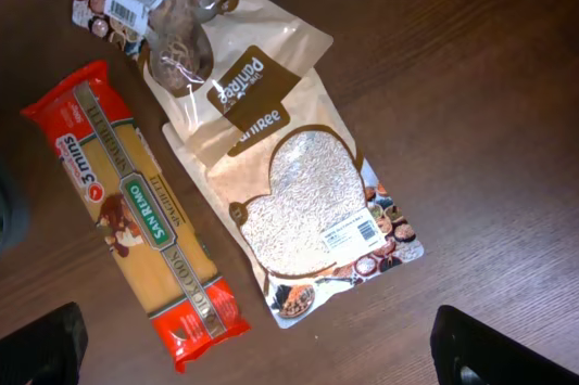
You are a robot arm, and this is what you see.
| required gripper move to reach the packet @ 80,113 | 0.176 m to the left; 0.000 m up; 0.271 m forward |
